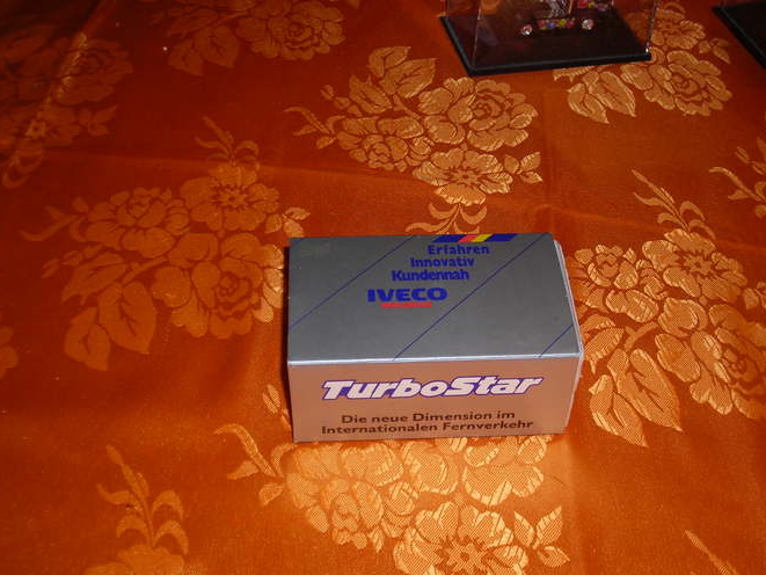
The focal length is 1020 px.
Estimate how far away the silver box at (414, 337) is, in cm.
34.4
